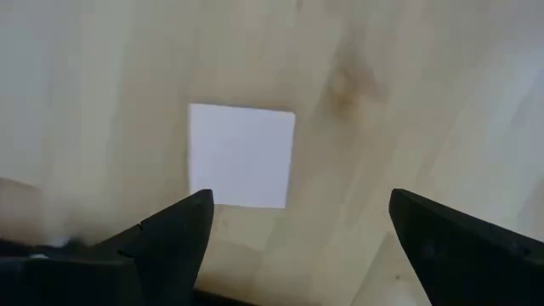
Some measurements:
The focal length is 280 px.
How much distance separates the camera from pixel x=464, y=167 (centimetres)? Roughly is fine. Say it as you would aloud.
Twenty-two centimetres
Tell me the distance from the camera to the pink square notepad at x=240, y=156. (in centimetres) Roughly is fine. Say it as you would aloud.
Twenty-one centimetres
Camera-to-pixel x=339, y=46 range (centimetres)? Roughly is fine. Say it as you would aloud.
Nineteen centimetres
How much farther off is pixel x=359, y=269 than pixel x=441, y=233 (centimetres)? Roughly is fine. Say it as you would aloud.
Seventeen centimetres
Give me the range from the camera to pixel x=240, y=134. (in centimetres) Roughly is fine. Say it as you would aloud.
Twenty-one centimetres
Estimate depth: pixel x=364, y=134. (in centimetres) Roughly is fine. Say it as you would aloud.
Twenty-one centimetres
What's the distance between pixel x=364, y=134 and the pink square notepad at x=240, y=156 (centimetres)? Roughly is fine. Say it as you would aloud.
Ten centimetres
